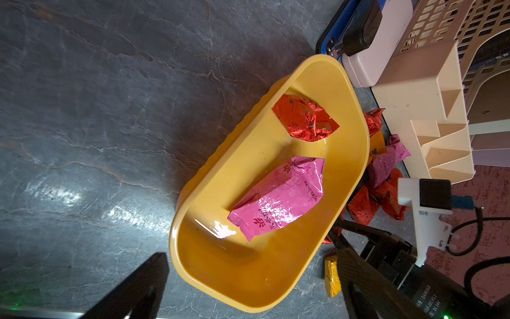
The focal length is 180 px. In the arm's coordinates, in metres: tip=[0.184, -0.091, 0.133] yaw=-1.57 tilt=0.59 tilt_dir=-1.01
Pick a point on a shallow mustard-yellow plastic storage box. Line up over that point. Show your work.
Shallow mustard-yellow plastic storage box: at (250, 274)
Where the gripper would land: (199, 189)
Offset right in the image ≈ 0.050 m
Offset up in the image ≈ -0.102 m
Image right, in the arm's axes = (cos(yaw), sin(yaw)) = (cos(-1.57), sin(-1.57)) = (0.001, -1.000)
Image up, in the arm's axes = (-sin(yaw), cos(yaw)) = (1.000, 0.001)
Move = offset right × image right + offset up × image up = 0.050 × (0.001, -1.000) + (-0.102) × (1.000, 0.001) = (-0.102, -0.050) m
Target = tip + move = (0.184, -0.091) + (-0.102, -0.050) = (0.082, -0.141) m
Distance to move = √((-0.102)² + (-0.050)²) = 0.114 m
Lined up already (within 0.02 m)? 0.114 ≥ 0.02, so no
